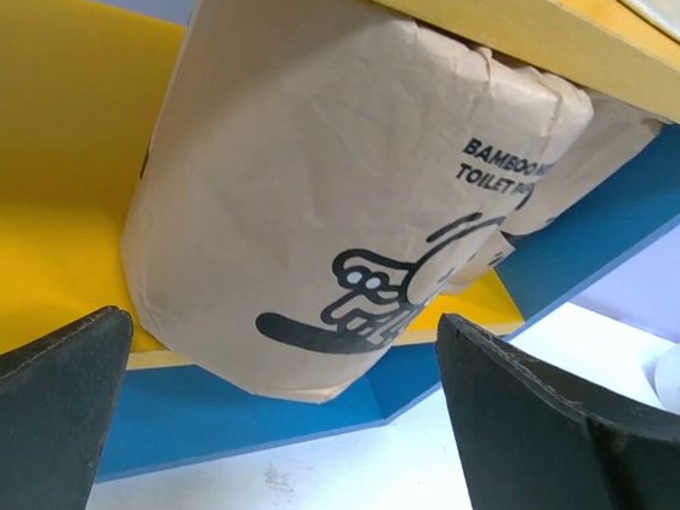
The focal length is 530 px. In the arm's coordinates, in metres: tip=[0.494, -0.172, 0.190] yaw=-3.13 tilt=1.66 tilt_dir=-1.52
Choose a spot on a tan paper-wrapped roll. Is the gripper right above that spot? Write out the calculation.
Tan paper-wrapped roll: at (356, 143)
Going straight down, the gripper lands at: (280, 321)
Error right in the picture ≈ -0.013 m, after correcting for the viewing angle (in raw pixels, the point is right of the landing spot)
Error up in the picture ≈ -0.002 m
Picture right, in the arm's axes = (cos(yaw), sin(yaw)) = (cos(-3.13), sin(-3.13)) = (-1.000, -0.012)
Picture up, in the arm's axes = (-sin(yaw), cos(yaw)) = (0.012, -1.000)
Move = error right × picture right + error up × picture up = -0.013 × (-1.000, -0.012) + (-0.002) × (0.012, -1.000) = (0.013, 0.002) m
New position = tip + move = (0.494, -0.172) + (0.013, 0.002) = (0.507, -0.170) m
Distance to move = √(0.013² + 0.002²) = 0.013 m
Lined up (within 0.02 m)? 0.013 < 0.02, so yes
